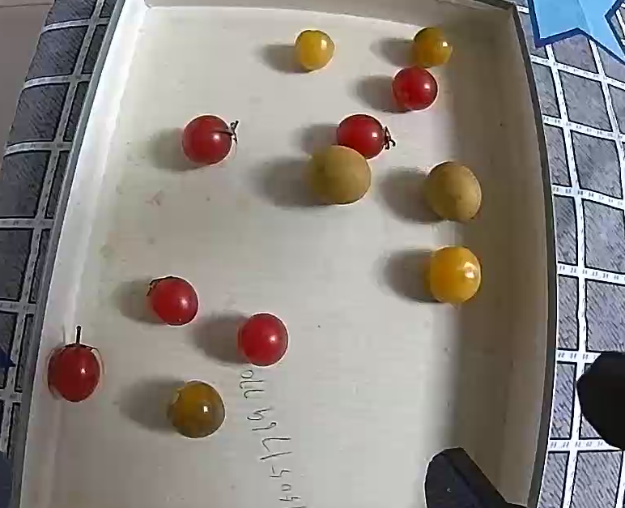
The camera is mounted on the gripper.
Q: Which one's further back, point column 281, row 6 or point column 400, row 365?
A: Point column 281, row 6
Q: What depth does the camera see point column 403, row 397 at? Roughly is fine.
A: 205mm
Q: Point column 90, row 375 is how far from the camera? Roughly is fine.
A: 184mm
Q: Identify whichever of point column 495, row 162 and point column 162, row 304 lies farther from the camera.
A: Point column 495, row 162
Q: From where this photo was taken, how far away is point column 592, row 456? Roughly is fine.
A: 207mm
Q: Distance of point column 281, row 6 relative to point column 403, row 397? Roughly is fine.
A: 211mm
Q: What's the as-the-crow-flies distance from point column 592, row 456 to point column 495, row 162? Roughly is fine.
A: 153mm
